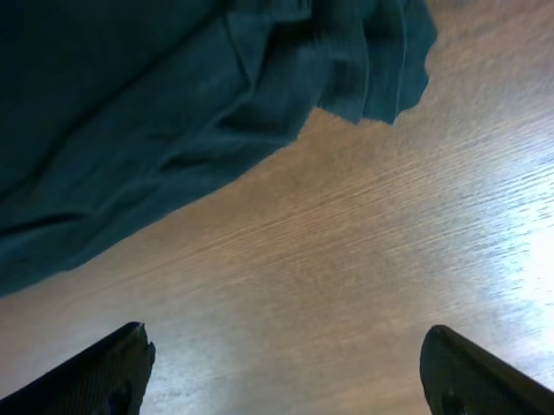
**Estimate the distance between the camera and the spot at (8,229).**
28.1 cm

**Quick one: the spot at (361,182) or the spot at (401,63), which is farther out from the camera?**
the spot at (361,182)

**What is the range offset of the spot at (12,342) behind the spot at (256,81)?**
12.9 cm

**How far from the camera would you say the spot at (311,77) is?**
19.0 cm

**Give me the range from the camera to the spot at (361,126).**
22.8 cm

